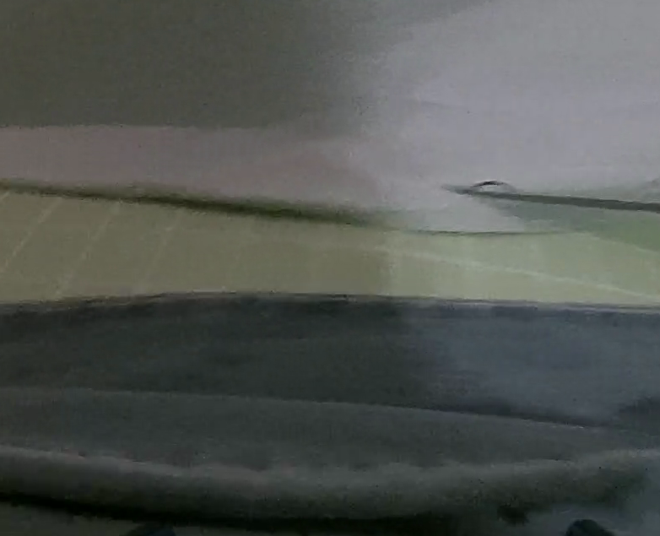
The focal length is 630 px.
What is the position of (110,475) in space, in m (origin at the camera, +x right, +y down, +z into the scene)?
(-0.059, 0.053, 0.153)

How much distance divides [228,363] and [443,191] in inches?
7.18

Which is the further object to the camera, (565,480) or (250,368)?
(250,368)

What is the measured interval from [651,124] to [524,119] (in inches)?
3.00

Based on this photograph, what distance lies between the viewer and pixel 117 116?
348mm

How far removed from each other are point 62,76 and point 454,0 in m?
0.225

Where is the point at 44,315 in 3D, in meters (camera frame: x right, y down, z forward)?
(-0.110, 0.015, 0.224)

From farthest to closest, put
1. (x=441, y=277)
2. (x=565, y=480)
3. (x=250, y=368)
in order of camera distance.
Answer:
(x=441, y=277) → (x=250, y=368) → (x=565, y=480)

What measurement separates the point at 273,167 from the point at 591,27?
19.0 cm

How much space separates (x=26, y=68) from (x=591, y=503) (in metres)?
0.368

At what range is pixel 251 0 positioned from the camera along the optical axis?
311mm

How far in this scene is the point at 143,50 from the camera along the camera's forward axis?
12.89 inches

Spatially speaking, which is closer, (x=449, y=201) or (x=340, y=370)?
(x=340, y=370)

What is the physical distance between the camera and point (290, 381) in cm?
20.4

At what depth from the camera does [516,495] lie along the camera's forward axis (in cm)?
15.8

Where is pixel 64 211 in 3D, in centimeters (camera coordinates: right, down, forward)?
(-15.1, -3.6, 33.6)

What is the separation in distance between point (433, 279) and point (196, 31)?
0.605 ft

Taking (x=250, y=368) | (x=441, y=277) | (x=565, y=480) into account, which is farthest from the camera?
(x=441, y=277)

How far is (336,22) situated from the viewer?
0.316m

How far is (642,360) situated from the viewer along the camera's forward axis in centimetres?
24.3

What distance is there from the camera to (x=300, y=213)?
338mm

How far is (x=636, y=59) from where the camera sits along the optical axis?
308 mm

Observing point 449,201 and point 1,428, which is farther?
point 449,201
